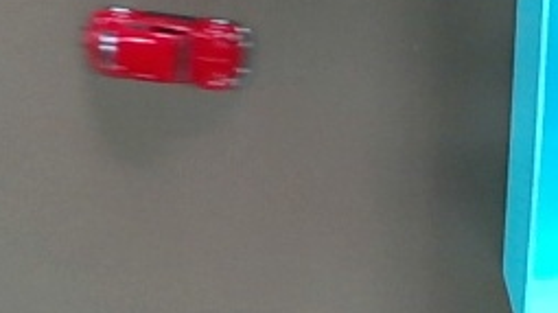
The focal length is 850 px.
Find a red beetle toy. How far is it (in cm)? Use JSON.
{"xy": [143, 47], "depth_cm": 54.7}
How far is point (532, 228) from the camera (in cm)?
52.8
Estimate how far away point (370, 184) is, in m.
0.612
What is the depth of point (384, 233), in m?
0.621
